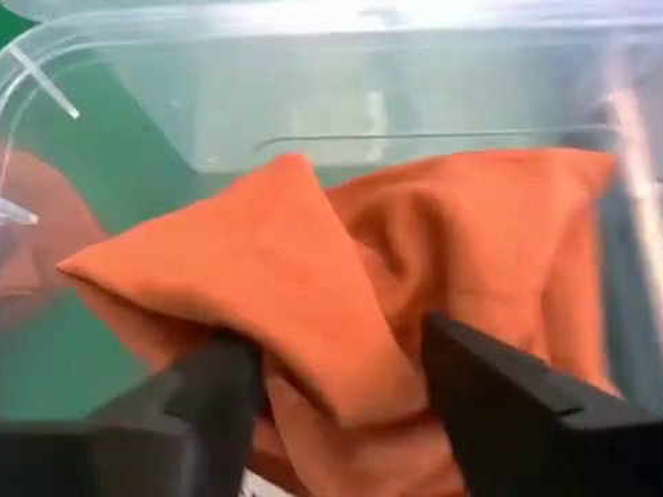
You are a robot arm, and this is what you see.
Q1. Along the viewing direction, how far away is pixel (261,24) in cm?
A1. 12.7 centimetres

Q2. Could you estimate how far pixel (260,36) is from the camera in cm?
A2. 13.1 centimetres

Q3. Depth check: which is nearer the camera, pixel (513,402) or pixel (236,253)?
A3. pixel (513,402)

